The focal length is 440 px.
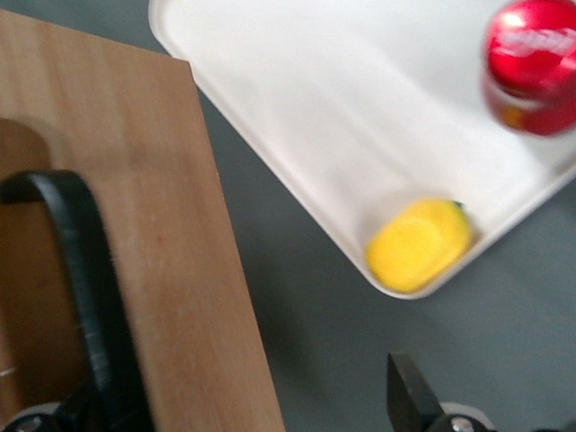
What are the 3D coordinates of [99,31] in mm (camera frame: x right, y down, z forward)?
(-215, -211, 487)

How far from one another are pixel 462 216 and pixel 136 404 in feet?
0.818

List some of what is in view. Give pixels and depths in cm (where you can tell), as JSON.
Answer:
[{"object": "bottle", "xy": [547, 59], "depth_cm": 16.3}, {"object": "black wire handle", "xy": [85, 268]}]

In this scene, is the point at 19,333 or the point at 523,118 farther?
the point at 523,118

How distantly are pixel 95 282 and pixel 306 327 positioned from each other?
0.303 m

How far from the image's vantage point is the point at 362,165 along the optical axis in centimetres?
35.2

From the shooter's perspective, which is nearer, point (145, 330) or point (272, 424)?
point (145, 330)

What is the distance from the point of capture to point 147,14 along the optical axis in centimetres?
44.7

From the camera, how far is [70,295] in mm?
116

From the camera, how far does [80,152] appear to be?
165mm

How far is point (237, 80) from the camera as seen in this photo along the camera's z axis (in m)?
0.403

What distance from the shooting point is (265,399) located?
0.628ft

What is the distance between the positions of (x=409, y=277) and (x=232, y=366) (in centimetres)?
16.8

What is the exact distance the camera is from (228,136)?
418 mm

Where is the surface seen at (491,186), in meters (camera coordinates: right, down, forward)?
(0.143, -0.021, 0.307)

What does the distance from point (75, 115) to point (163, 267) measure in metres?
0.069

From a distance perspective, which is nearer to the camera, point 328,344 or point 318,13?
point 318,13

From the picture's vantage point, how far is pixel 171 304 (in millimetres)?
173
